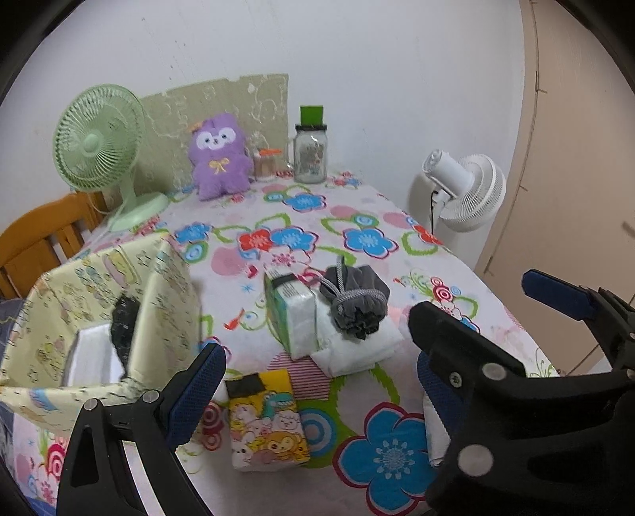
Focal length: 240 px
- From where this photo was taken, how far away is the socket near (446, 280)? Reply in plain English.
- I don't see the socket anywhere in the frame.
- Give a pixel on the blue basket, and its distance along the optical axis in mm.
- I don't see any blue basket in this image.
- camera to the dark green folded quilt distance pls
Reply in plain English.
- I can't find the dark green folded quilt in this picture.
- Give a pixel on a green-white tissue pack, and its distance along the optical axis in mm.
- (294, 314), 171 millimeters
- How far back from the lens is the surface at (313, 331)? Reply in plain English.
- Relative to the camera, the surface at (313, 331) sits at a depth of 183 millimeters.
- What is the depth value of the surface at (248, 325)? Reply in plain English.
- Judging by eye, the surface at (248, 325) is 235 millimeters from the camera.
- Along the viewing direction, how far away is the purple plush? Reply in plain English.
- The estimated depth of the purple plush from the camera is 452 millimeters.
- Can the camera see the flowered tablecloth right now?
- Yes.
